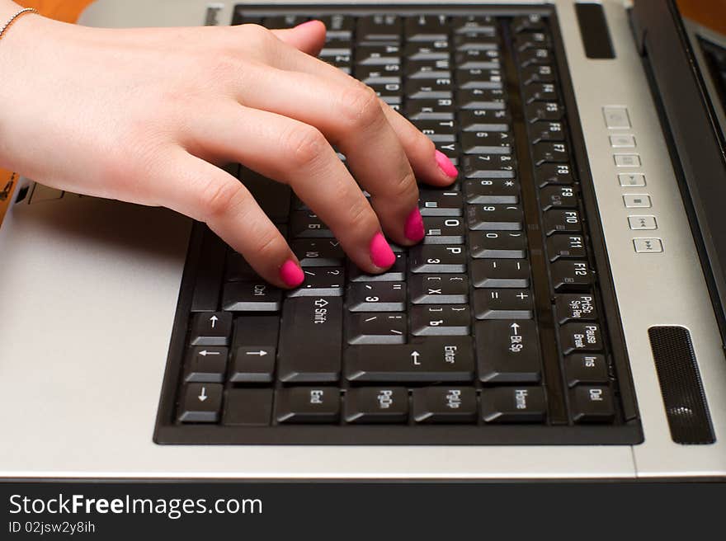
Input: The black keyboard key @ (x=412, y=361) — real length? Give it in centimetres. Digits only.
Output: 3.7
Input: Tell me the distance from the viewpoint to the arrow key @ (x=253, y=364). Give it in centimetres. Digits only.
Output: 33.5
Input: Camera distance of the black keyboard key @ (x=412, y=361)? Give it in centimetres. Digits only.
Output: 33.4
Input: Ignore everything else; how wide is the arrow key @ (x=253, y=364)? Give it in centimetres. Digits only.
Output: 1.4
